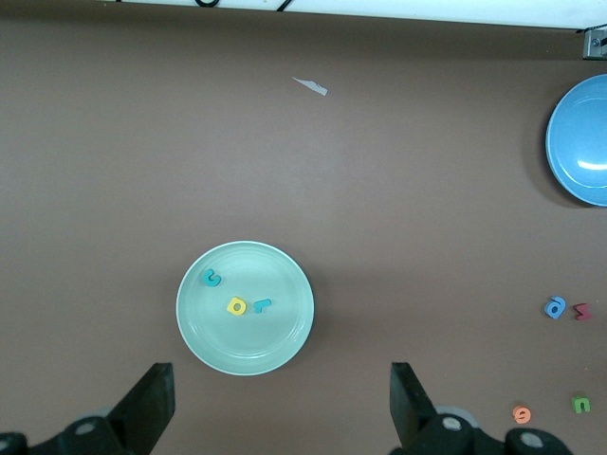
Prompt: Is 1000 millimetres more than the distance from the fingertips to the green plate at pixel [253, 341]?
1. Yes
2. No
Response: 1.

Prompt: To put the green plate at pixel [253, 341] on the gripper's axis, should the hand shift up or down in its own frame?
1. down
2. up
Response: 1.

